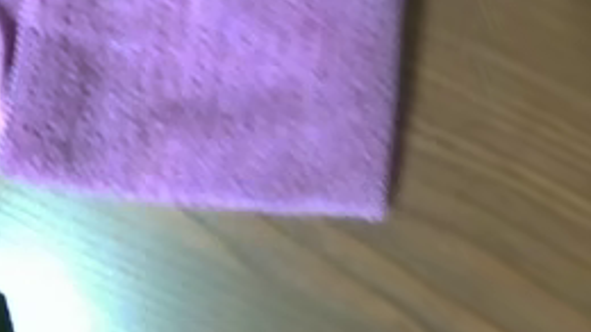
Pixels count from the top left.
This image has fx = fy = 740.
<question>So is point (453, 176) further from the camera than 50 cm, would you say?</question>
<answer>no</answer>
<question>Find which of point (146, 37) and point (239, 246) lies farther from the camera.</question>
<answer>point (239, 246)</answer>
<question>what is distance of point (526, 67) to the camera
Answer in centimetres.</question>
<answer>30.0 cm</answer>
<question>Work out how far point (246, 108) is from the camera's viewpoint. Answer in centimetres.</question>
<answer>27.6 cm</answer>
